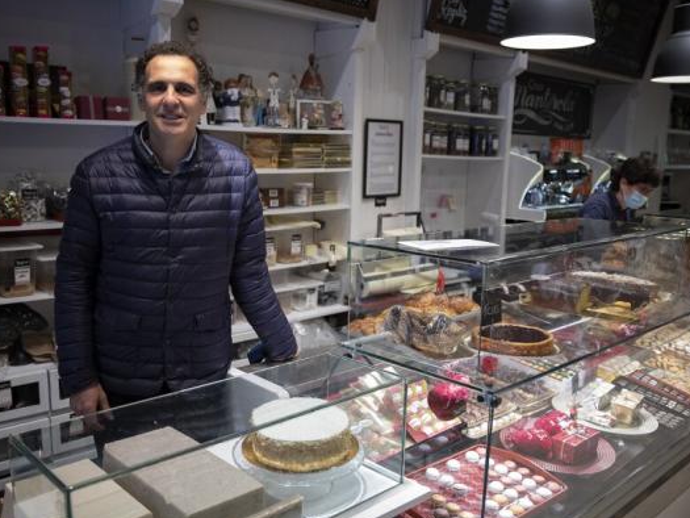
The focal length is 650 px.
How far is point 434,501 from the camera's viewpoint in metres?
1.59

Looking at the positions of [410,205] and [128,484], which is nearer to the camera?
[128,484]

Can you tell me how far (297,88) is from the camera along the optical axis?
4.07m

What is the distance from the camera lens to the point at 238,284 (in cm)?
215

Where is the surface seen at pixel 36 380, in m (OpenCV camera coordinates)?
(-1.35, 0.53, 2.80)

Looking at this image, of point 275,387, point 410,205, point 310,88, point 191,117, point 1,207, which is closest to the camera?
point 275,387

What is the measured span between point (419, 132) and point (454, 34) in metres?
0.75

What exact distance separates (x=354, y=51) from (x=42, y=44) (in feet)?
5.97

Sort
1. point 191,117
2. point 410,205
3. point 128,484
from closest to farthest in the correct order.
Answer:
point 128,484, point 191,117, point 410,205

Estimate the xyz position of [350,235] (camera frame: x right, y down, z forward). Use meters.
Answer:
(0.03, -0.15, 4.28)

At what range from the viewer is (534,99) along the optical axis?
6.06m

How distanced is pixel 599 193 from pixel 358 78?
1681 mm

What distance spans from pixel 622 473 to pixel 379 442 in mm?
1024

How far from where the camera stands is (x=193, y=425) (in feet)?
4.19

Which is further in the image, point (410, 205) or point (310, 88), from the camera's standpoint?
point (410, 205)

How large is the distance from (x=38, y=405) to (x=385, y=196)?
261 centimetres

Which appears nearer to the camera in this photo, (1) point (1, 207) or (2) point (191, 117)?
(2) point (191, 117)

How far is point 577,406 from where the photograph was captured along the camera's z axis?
2113 mm

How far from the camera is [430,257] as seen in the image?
5.84 ft

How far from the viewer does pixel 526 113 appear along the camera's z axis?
236 inches

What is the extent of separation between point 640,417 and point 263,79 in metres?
2.83

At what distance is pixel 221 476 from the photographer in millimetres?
1083

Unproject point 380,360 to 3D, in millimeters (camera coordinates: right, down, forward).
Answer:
(101, 291, 1842)
